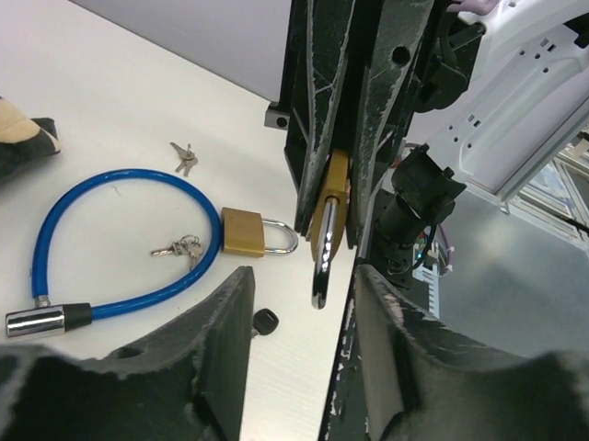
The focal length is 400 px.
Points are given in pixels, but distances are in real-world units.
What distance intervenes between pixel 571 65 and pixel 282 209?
38.0 centimetres

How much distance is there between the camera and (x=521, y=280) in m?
0.663

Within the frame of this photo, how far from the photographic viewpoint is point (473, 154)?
0.477 meters

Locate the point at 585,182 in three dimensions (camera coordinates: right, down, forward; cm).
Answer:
(89.2, -11.7, 117.2)

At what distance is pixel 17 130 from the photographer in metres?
0.396

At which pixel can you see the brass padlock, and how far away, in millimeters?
[335, 187], 151 millimeters

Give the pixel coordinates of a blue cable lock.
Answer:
(112, 239)

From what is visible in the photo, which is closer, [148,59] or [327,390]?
[327,390]

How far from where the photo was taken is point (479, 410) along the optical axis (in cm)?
5.0

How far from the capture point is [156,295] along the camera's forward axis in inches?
15.46

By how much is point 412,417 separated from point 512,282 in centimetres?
67.7

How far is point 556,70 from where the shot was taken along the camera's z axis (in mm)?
415

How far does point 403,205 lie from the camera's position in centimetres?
55.3

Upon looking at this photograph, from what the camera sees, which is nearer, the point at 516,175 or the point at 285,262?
the point at 285,262

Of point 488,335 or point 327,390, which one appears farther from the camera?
point 488,335

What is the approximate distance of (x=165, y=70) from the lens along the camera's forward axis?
0.699 meters

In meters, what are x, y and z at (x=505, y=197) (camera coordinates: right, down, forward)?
(0.453, -0.050, 0.832)

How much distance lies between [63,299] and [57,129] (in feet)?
0.822

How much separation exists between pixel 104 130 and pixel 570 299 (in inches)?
31.53
